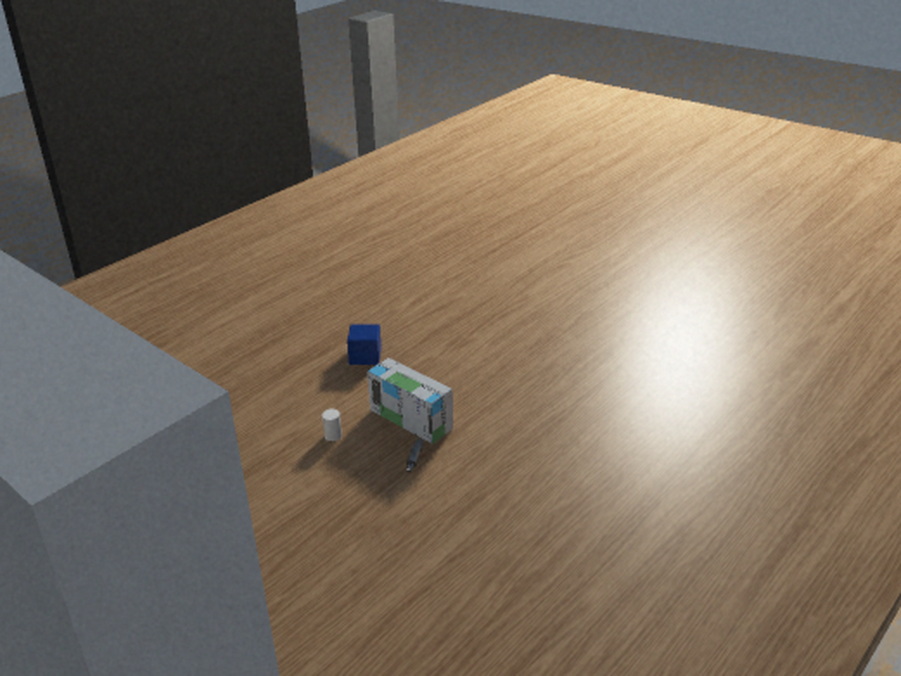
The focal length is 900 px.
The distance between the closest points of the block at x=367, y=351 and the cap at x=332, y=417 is 12.0 cm.
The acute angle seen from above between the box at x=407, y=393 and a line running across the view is 40 degrees.
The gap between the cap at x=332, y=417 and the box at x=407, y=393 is 4.7 cm.
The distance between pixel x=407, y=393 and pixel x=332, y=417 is 8.1 cm.
